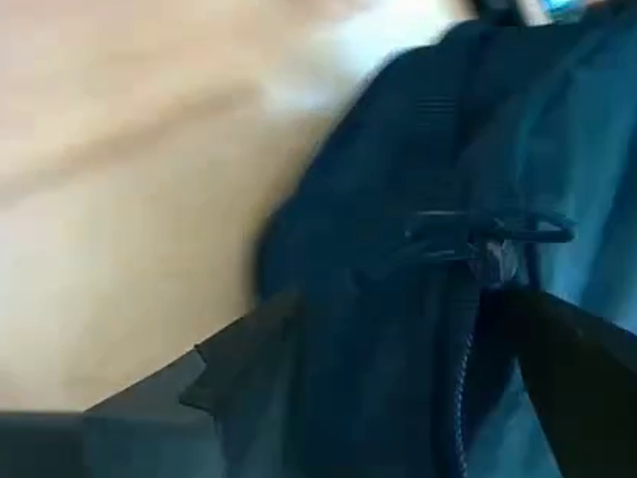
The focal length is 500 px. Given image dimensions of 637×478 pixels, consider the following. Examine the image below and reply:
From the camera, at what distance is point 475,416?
0.363 ft

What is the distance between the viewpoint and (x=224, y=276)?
19.1 centimetres

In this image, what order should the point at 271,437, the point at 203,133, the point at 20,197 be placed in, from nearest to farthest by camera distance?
the point at 271,437
the point at 20,197
the point at 203,133

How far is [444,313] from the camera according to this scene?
0.117 metres

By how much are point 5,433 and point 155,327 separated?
0.451ft

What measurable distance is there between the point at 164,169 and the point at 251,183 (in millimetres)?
36

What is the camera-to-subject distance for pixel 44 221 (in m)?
0.155

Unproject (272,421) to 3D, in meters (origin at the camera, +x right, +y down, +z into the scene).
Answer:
(-0.007, 0.029, 0.082)

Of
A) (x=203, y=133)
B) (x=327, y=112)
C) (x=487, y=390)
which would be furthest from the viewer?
(x=327, y=112)

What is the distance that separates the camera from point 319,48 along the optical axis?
25.2cm

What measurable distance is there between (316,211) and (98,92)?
0.082 meters

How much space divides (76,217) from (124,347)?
0.042 m

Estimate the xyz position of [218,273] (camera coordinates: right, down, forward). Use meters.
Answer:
(-0.036, 0.012, 0.189)

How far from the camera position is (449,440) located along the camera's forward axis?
10.6 centimetres

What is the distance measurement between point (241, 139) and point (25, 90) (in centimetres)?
7.5

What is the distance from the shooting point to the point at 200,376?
69 mm

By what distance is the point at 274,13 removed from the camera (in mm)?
236

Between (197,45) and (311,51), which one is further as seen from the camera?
(311,51)

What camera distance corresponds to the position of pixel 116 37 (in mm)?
182

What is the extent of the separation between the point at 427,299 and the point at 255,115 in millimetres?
127

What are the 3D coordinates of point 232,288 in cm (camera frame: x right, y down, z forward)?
(-3.1, 1.8, 19.2)

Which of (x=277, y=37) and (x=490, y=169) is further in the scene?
(x=277, y=37)

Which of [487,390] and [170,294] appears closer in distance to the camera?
[487,390]
